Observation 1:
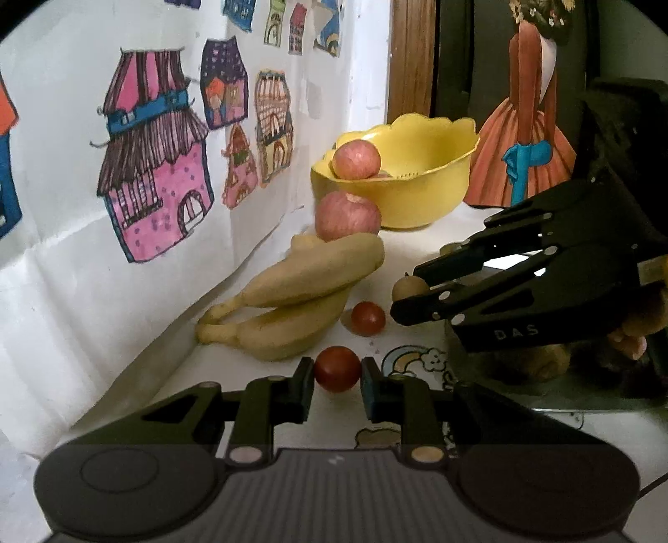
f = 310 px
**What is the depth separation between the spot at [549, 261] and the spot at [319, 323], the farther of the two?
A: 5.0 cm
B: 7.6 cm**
B

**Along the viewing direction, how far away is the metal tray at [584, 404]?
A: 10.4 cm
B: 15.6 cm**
B

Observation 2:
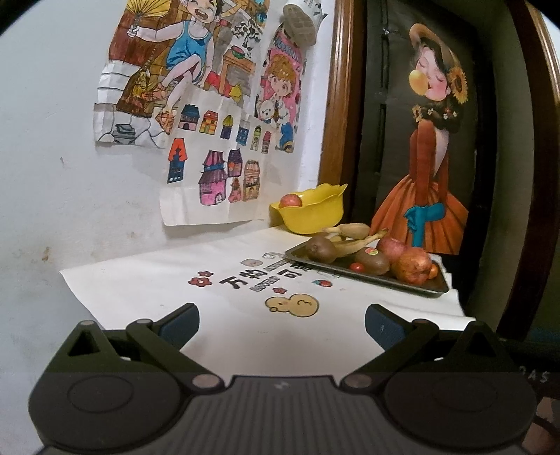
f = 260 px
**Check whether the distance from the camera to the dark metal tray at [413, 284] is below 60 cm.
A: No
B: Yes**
B

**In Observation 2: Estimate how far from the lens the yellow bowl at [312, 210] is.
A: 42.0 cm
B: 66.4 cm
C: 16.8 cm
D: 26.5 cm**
B

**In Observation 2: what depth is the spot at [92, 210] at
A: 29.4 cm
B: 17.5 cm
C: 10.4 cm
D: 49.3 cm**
A

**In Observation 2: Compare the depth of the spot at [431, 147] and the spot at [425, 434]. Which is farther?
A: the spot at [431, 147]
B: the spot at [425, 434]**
A

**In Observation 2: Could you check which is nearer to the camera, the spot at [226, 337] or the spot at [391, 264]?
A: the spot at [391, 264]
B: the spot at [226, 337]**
B

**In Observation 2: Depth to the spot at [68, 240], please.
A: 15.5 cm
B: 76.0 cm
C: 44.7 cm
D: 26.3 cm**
D

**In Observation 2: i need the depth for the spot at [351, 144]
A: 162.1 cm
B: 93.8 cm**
B

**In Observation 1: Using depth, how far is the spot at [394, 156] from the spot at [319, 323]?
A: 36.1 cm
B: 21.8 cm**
A

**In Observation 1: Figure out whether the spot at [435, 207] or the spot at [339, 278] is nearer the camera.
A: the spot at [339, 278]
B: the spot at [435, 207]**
A

